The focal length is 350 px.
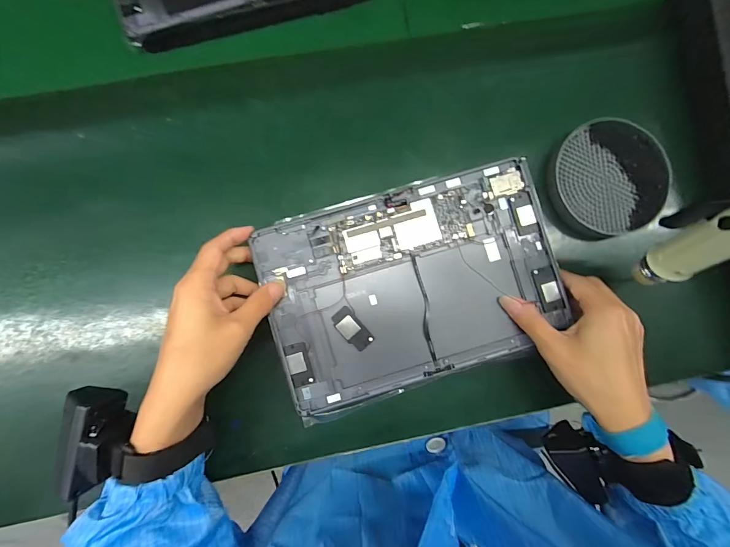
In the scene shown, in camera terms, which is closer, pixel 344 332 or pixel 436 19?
pixel 344 332

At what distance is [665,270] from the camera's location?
0.932 feet

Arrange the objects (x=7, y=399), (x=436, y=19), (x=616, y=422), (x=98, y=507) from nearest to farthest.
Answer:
(x=98, y=507) → (x=616, y=422) → (x=7, y=399) → (x=436, y=19)

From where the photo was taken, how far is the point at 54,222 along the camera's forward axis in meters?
0.332

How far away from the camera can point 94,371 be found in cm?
31.5

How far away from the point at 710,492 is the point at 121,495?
424 millimetres

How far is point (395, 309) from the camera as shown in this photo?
31.1cm

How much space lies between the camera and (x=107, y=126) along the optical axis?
1.081 ft

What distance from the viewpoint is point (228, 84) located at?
1.110 ft

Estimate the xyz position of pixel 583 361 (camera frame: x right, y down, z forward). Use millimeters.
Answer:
(170, 68, 270)

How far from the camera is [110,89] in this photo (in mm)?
324

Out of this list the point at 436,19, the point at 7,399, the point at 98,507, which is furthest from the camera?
the point at 436,19

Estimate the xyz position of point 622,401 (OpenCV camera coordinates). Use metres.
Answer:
(0.194, 0.097, 0.261)

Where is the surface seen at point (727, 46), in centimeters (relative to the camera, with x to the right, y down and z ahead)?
(36.2, -22.7, 34.6)

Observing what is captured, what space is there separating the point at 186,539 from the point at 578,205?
0.441m

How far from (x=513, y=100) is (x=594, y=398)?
0.292 meters

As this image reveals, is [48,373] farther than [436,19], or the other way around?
[436,19]

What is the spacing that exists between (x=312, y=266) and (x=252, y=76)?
0.203 metres

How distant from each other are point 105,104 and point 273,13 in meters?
0.183

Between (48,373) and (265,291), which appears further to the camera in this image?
(48,373)

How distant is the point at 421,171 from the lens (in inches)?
14.14

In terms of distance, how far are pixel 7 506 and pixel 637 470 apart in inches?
21.01

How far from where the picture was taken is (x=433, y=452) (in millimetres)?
344
